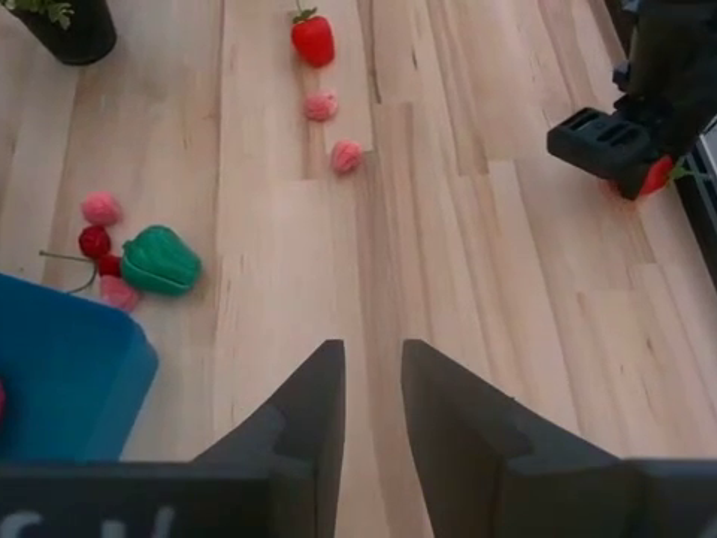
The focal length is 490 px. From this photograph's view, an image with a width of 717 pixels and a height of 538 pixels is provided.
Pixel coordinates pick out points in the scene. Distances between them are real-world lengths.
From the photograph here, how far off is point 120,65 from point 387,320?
1.178 feet

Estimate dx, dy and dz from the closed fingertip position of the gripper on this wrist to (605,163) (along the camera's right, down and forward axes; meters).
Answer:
(0.153, -0.086, 0.207)

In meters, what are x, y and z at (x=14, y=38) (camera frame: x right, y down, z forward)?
(-0.349, -0.234, 0.469)

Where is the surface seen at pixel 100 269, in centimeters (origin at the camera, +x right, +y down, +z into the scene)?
(-20.1, 0.1, 36.7)

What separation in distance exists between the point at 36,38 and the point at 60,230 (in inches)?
7.84

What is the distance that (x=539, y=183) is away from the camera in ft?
1.381

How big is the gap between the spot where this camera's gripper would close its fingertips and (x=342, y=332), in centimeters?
25.8

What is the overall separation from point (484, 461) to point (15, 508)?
55 millimetres

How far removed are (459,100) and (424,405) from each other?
411mm

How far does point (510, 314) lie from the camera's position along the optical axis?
0.375 metres

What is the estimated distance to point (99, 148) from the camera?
0.421 meters

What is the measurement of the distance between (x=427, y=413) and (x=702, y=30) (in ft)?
1.051

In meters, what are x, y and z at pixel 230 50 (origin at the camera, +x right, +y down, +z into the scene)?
(-0.126, -0.215, 0.468)

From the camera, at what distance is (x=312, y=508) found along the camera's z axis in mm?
60

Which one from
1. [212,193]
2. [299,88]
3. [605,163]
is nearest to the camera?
[605,163]

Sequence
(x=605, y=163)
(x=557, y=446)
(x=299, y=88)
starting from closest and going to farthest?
(x=557, y=446), (x=605, y=163), (x=299, y=88)

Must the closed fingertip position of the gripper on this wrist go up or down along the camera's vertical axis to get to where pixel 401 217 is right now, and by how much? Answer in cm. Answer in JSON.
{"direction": "up", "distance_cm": 6.1}

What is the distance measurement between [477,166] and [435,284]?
0.117 meters

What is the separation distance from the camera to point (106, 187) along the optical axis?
1.332 ft

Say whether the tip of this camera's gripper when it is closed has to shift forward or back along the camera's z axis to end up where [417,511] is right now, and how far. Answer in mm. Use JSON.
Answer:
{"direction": "forward", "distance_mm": 213}

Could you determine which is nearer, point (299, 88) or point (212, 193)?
point (212, 193)

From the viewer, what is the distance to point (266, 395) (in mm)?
346

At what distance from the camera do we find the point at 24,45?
1.529 feet

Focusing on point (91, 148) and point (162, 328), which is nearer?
point (162, 328)

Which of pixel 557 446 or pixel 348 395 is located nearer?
pixel 557 446

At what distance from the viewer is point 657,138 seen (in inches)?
13.00

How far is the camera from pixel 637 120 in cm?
32.9
